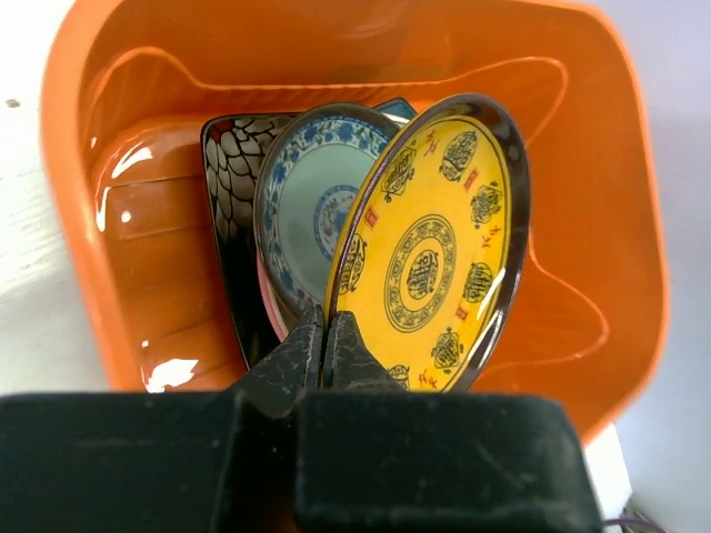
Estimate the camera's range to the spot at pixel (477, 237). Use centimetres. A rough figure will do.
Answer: 23cm.
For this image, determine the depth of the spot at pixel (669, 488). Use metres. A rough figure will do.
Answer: 0.60m.
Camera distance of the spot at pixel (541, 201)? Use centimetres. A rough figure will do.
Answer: 40cm.
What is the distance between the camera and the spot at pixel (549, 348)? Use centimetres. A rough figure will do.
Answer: 37cm.
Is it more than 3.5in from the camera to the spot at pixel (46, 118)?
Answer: Yes.
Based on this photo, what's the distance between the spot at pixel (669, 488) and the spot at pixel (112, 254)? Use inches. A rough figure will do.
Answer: 30in.
